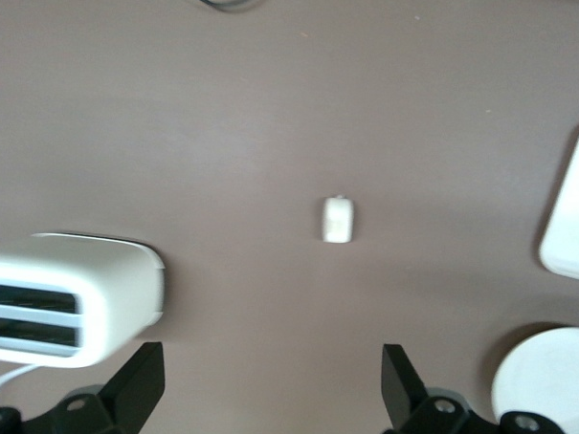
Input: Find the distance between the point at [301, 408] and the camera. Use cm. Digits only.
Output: 58.3
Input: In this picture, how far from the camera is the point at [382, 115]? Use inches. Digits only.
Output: 20.7
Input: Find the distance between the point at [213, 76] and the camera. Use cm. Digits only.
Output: 54.3
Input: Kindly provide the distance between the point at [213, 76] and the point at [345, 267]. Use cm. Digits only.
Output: 33.9
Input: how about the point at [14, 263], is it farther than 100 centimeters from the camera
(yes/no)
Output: No.
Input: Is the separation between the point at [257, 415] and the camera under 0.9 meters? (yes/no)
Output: Yes.
